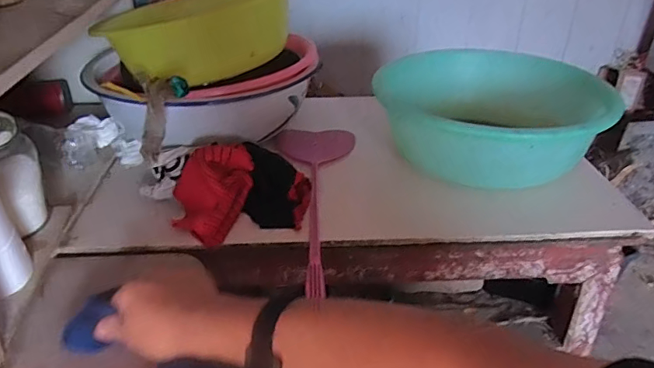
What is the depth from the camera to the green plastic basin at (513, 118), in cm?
78.9
